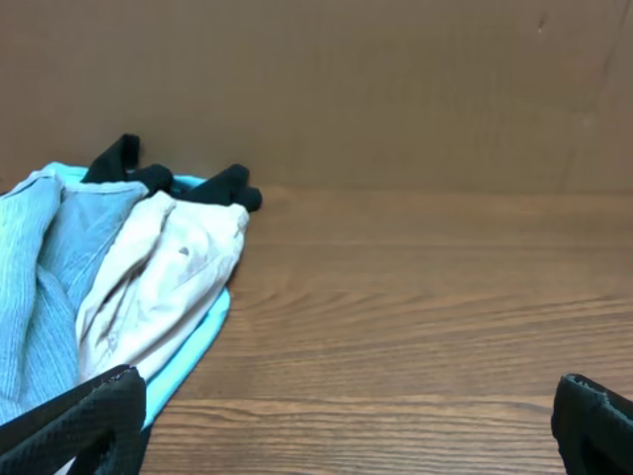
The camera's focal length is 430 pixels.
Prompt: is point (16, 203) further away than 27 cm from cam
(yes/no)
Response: Yes

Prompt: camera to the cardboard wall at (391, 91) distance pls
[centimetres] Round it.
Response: Around 54 cm.

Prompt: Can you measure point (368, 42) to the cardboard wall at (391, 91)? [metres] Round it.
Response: Approximately 0.07 m.

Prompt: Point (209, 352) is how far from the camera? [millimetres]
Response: It's 339 mm away.

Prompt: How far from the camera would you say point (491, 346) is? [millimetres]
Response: Roughly 338 mm.

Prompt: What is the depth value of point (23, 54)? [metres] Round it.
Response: Depth: 0.54 m.

